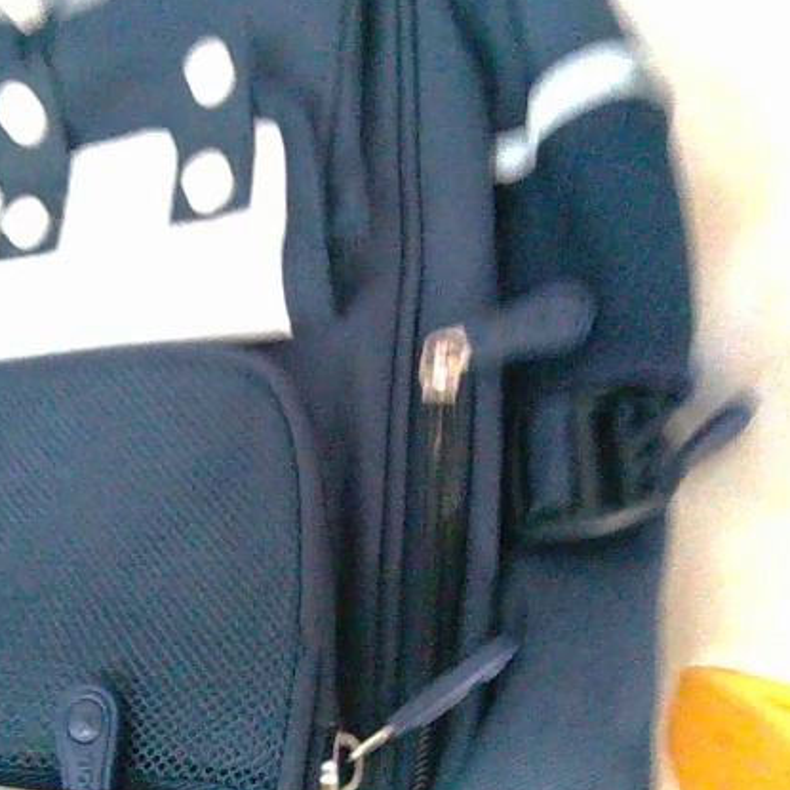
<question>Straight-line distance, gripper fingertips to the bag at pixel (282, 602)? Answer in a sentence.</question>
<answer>That's about 6.4 cm.</answer>
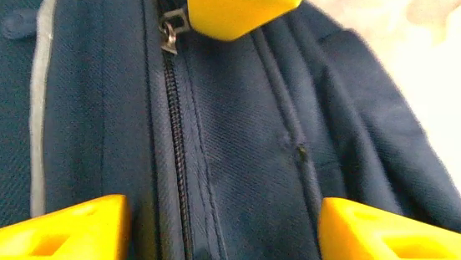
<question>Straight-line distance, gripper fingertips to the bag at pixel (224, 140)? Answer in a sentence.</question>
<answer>That's about 2.7 cm.</answer>
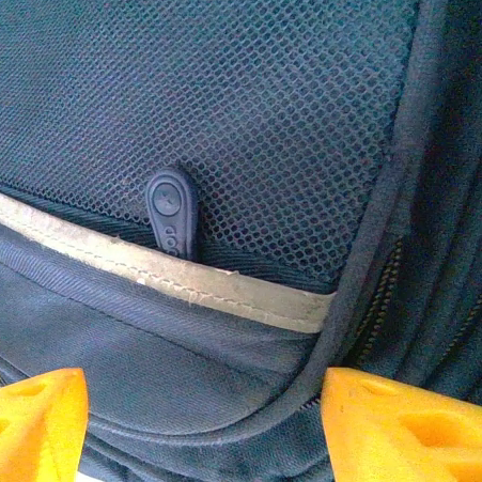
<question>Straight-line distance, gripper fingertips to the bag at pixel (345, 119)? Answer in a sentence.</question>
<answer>That's about 6.7 cm.</answer>
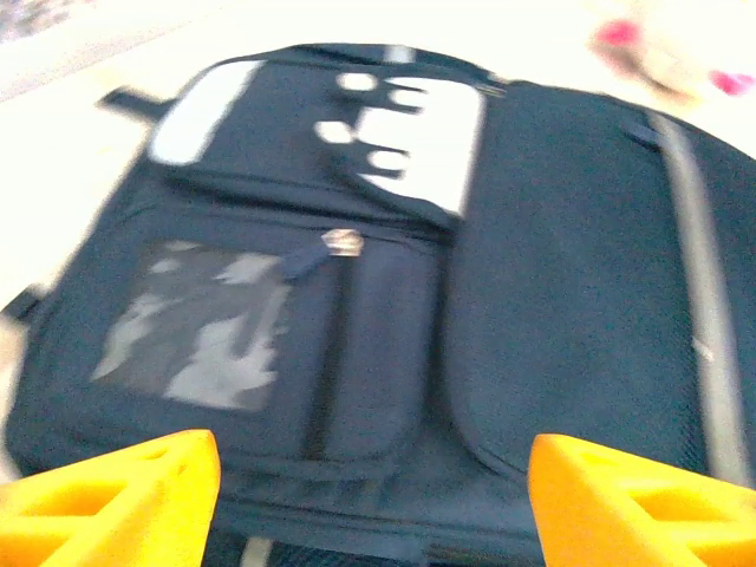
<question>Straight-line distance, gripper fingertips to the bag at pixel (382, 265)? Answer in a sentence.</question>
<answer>That's about 13.5 cm.</answer>
